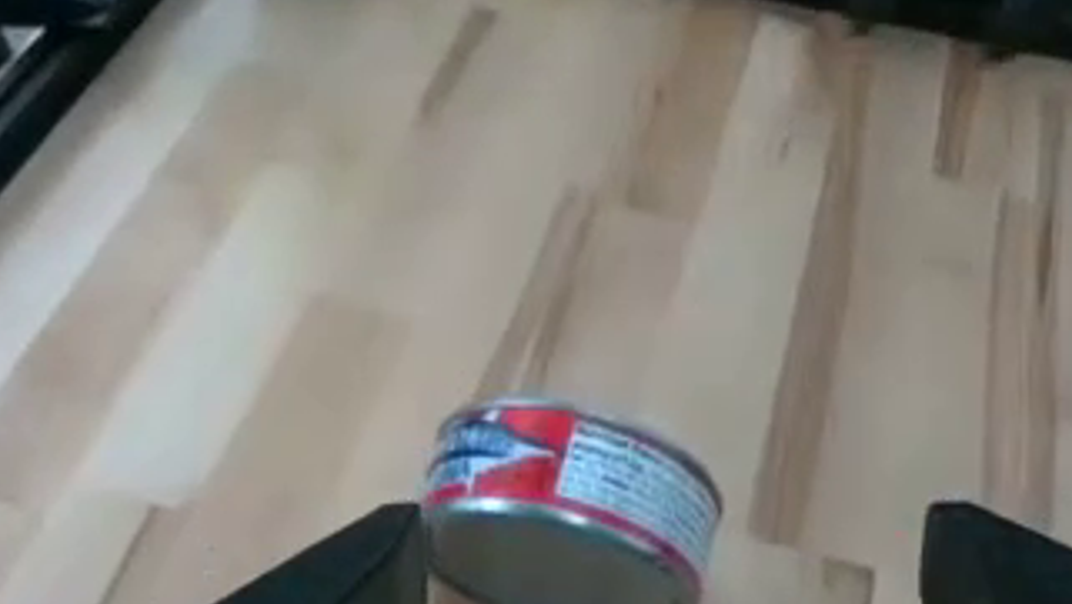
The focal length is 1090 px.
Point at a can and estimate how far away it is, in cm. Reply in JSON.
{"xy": [572, 522], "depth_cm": 27.0}
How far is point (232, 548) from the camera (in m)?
0.347
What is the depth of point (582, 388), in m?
0.388
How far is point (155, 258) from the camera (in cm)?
41.5
